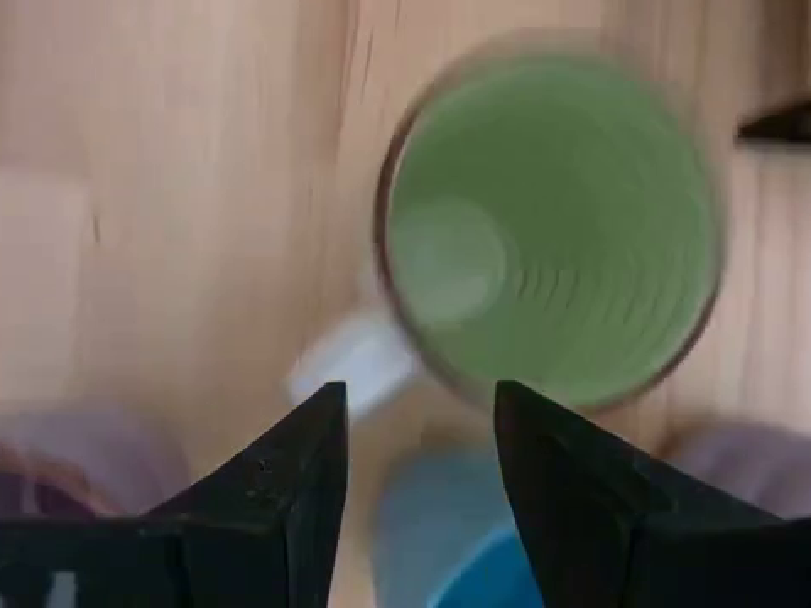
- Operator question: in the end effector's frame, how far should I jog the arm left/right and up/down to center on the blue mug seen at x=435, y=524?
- right by 0.7 cm, then down by 6.2 cm
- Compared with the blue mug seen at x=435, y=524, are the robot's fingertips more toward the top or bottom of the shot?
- top
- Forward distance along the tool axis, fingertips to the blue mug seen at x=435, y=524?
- 3.4 cm
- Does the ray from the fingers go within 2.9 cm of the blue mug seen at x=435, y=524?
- no
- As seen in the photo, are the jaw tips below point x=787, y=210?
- yes
